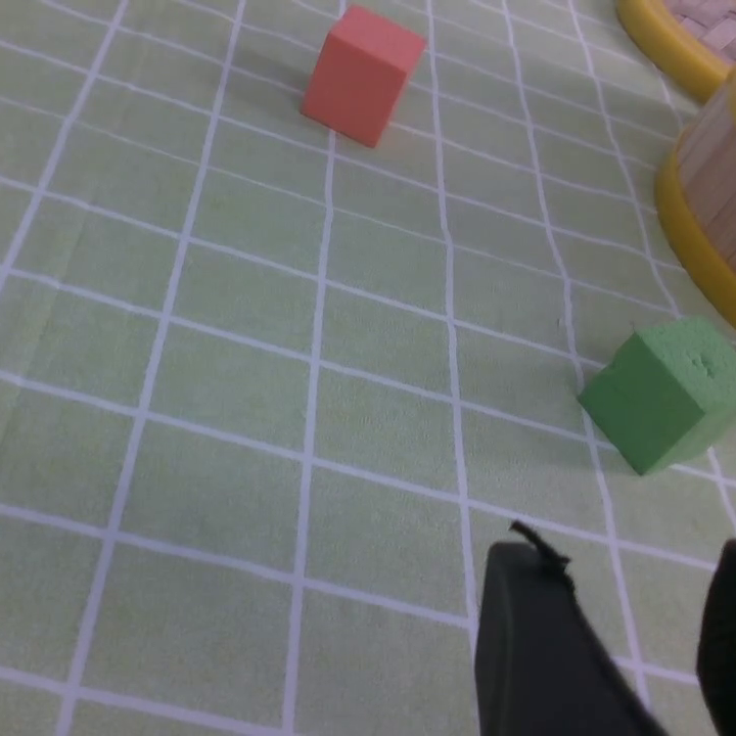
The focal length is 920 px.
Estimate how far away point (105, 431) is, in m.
0.24
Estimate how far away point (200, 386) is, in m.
0.27
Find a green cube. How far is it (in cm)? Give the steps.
Pixel: (674, 389)
Opposite edges: (611, 441), (727, 342)
Size in pixels = √((727 - 611)² + (441 - 342)²) = 153 px
Actual size ≈ 4.9 cm
Distance from the camera = focal length × actual size / size in pixels = 920 × 4.9 / 153 = 29.5 cm
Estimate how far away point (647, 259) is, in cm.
39.3
